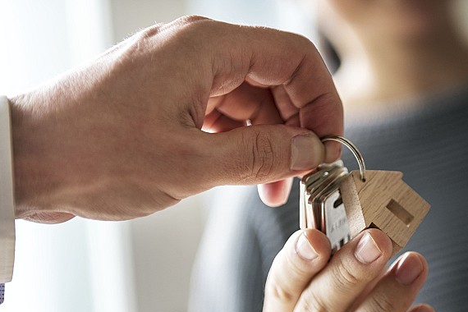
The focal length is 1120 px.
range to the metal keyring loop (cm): 52
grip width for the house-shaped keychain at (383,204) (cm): 4
